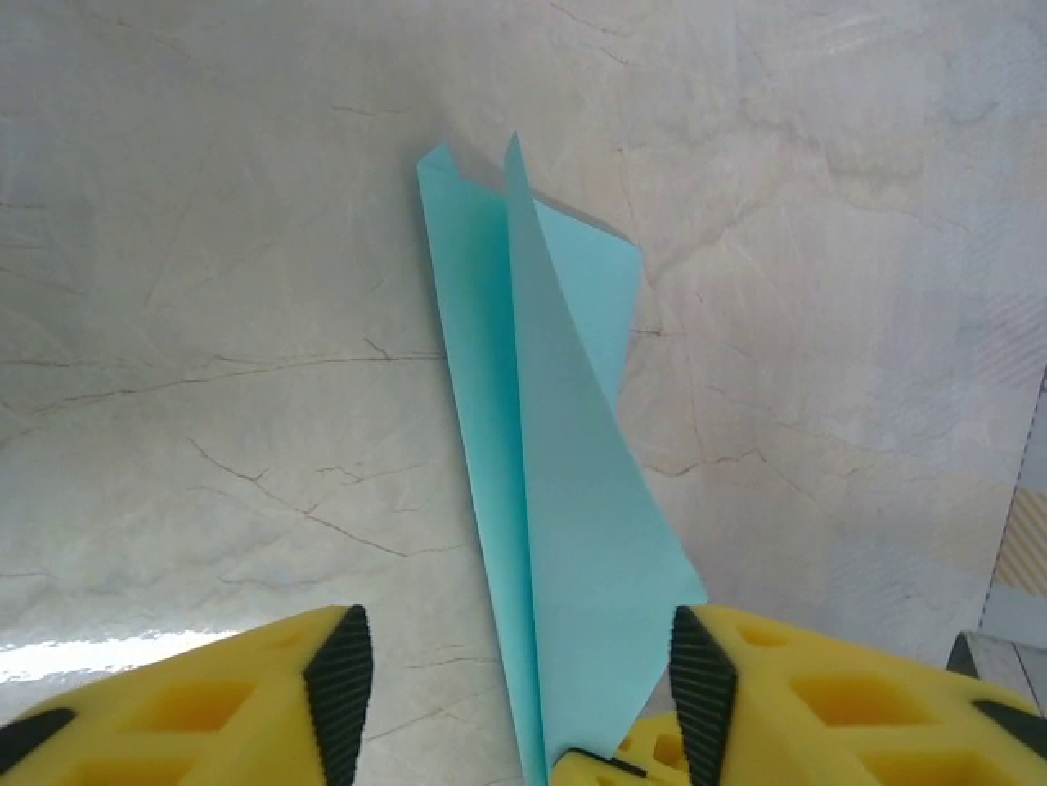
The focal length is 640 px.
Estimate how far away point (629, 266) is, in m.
0.194
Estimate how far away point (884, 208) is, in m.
0.291
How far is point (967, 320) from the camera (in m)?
0.382
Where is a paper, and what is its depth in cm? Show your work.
Position in the image: (543, 326)
Opposite edges: (513, 139), (623, 733)
Span in pixels = √((623 − 513)² + (733 − 139)²) = 604 px
Actual span ≈ 16.6 cm
Depth = focal length × actual span / span in pixels = 640 × 16.6 / 604 = 17.6 cm
